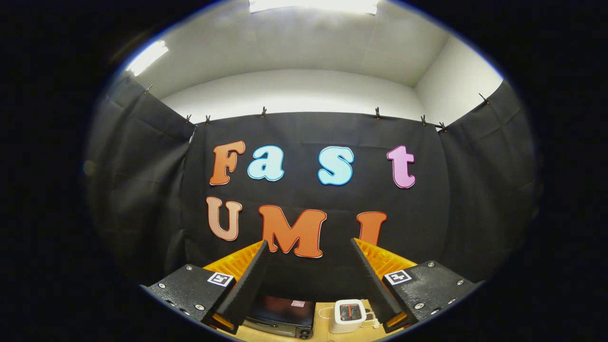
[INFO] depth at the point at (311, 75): 164.8 cm
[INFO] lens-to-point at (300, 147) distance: 85.5 cm
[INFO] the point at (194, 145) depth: 101.0 cm
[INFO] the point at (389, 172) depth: 76.5 cm
